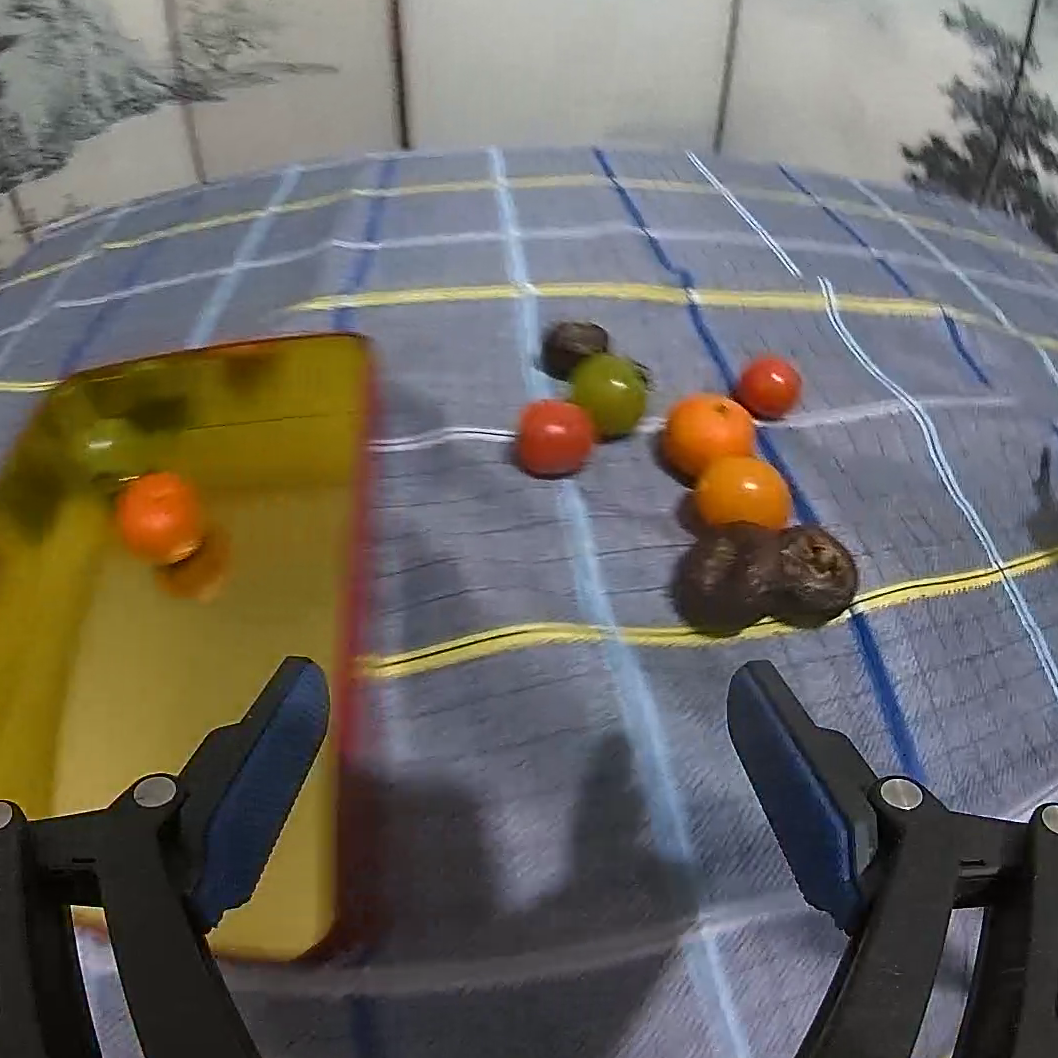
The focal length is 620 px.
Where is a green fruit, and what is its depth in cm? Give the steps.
Position in the image: (609, 384)
Opposite edges: (587, 359), (635, 424)
Span in pixels = √((635 − 587)² + (424 − 359)²) = 81 px
Physical span ≈ 3.6 cm
Distance = focal length × physical span / span in pixels = 620 × 3.6 / 81 = 27.6 cm
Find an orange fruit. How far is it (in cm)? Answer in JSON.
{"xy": [742, 488], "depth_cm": 22.4}
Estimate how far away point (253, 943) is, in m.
0.140
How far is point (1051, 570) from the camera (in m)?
0.230
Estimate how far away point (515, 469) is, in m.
0.267
